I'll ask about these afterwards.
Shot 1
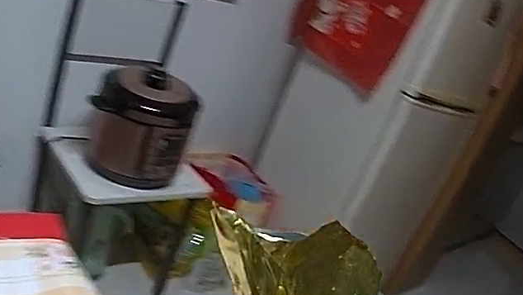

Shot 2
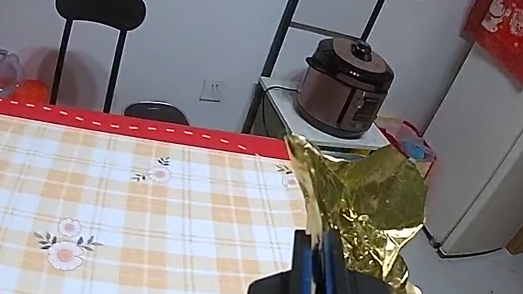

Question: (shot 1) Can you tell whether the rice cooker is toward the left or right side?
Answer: left

